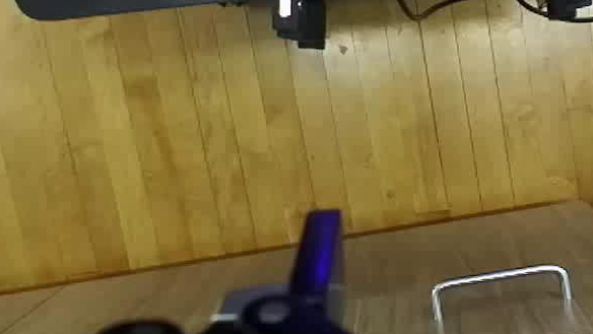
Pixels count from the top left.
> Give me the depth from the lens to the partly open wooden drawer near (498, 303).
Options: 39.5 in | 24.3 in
24.3 in
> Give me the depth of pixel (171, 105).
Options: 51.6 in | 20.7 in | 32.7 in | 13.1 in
51.6 in
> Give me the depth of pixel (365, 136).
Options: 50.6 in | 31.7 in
50.6 in
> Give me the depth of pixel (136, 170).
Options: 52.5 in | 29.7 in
52.5 in
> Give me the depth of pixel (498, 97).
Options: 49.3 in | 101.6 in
49.3 in
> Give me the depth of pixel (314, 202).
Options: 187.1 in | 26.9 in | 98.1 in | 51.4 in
51.4 in
